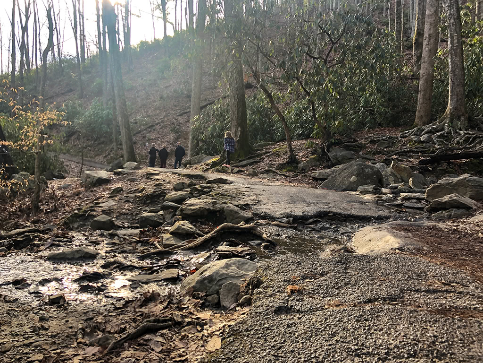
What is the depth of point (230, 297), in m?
3.223
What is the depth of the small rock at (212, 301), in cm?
327.9
